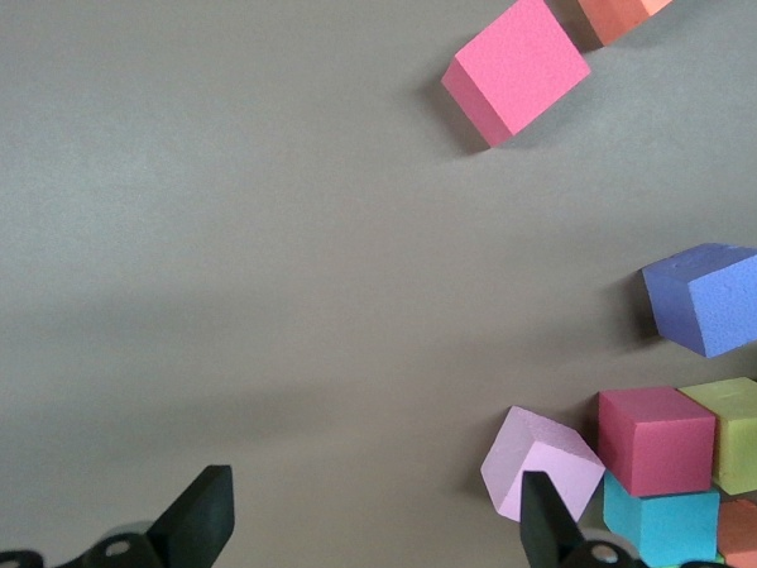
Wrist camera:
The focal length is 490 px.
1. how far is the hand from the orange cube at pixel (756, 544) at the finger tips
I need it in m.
Roughly 0.381 m.
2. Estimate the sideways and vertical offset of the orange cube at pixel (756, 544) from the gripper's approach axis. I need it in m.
Right by 0.285 m / down by 0.143 m.
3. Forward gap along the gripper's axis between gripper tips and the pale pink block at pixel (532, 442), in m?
Roughly 0.177 m.
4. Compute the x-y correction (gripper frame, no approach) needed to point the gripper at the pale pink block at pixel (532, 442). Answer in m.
Right by 0.098 m / down by 0.047 m.
